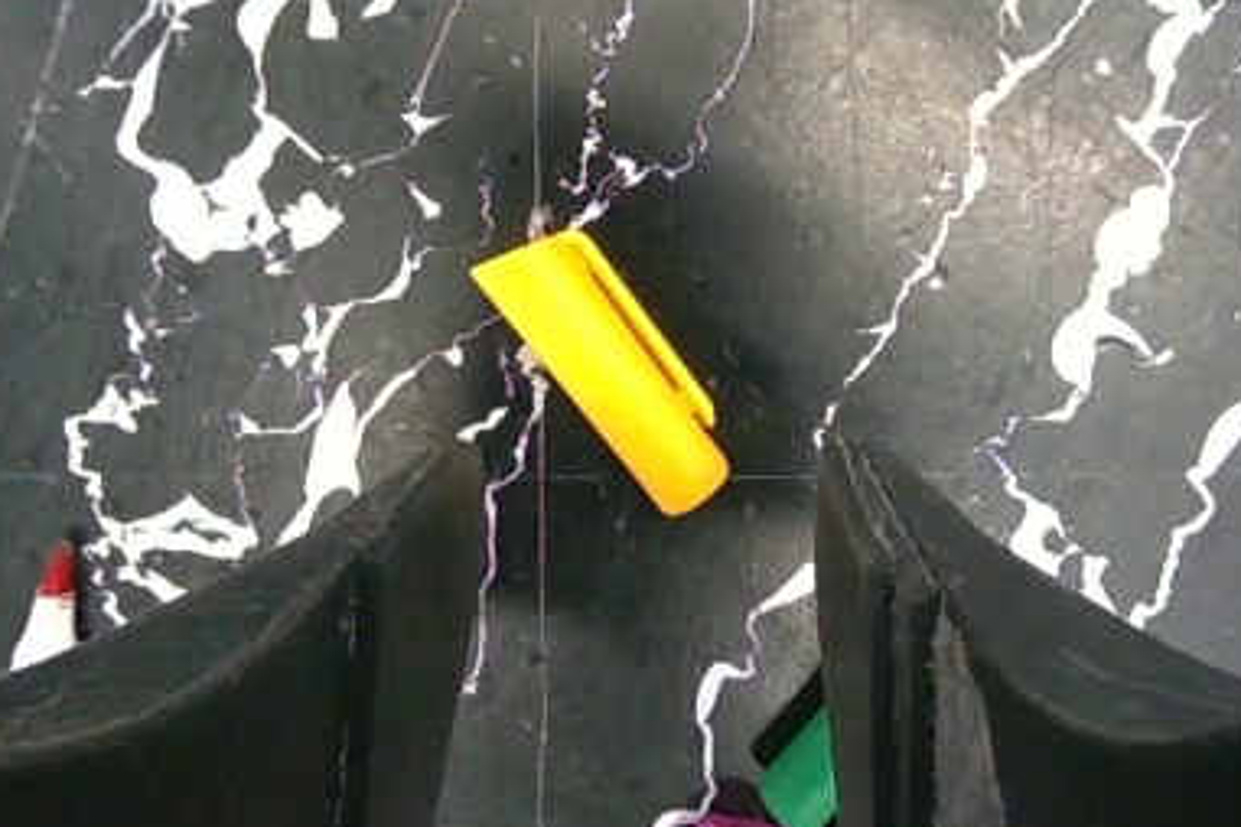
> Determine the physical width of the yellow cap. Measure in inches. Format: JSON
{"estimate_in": 0.6}
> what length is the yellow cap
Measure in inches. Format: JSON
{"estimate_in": 1.6}
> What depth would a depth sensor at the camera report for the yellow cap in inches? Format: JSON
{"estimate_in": 6.3}
